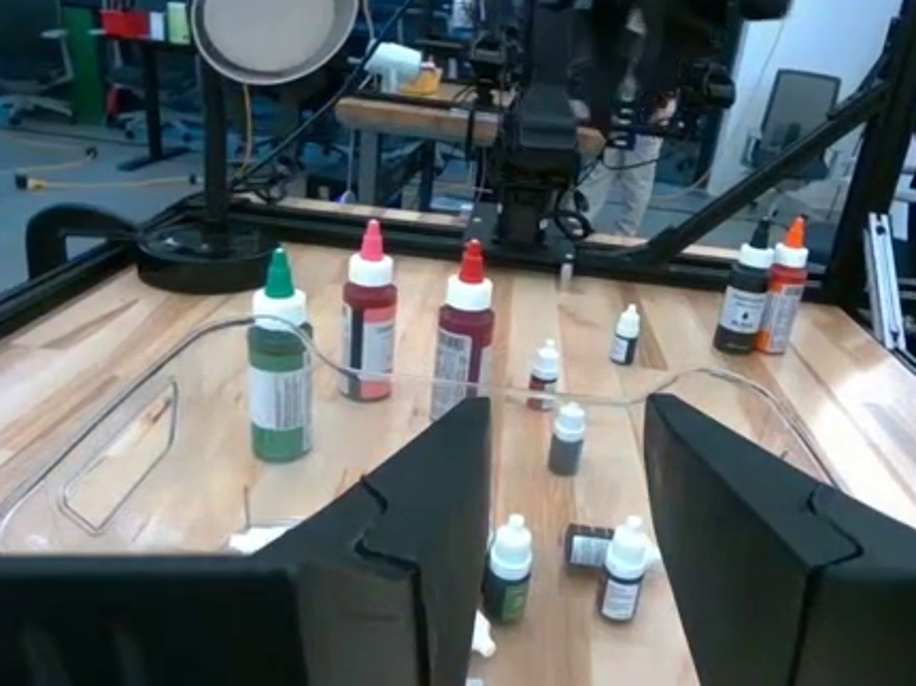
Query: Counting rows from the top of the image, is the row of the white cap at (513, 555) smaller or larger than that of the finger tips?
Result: larger
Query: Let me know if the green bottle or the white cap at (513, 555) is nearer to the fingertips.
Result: white cap
